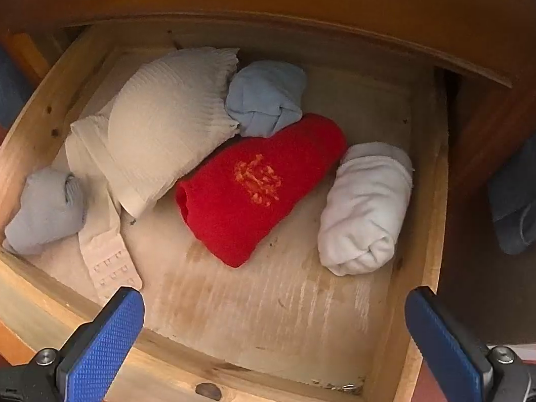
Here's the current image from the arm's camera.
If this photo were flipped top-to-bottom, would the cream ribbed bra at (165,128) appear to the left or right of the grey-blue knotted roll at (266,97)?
Left.
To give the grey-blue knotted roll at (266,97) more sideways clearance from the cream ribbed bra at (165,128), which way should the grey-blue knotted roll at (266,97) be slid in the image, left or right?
Right.
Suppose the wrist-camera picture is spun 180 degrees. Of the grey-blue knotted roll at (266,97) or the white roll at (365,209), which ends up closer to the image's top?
The white roll.
